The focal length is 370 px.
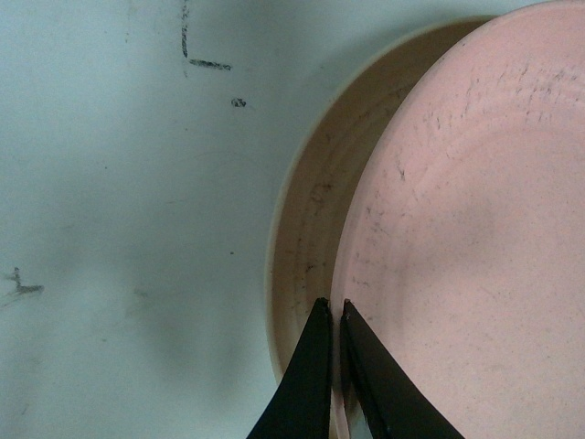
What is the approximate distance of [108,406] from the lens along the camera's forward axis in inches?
5.16

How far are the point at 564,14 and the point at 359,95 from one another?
75mm

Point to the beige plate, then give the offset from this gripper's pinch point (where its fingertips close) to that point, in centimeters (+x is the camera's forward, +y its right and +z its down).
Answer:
(306, 210), offset (4.1, -0.3, -2.7)

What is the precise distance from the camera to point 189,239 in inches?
5.54

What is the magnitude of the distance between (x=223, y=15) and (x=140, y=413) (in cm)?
15.9

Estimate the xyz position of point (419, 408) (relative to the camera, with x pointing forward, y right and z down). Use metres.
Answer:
(0.064, 0.022, 0.032)

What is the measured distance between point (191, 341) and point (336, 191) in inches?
3.16

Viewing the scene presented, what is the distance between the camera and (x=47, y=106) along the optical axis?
0.430 feet

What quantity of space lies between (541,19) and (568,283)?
0.101 metres

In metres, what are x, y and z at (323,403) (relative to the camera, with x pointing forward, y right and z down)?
(0.064, 0.005, 0.032)

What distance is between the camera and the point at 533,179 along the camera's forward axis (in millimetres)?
146

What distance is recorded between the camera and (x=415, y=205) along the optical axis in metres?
0.127

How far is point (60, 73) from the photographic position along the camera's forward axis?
133 mm

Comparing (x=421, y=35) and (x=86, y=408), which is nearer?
(x=86, y=408)

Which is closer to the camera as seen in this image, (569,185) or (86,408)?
(86,408)

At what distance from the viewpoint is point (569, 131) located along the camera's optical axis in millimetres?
155

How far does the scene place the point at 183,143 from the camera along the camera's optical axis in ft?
0.467

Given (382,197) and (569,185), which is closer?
(382,197)
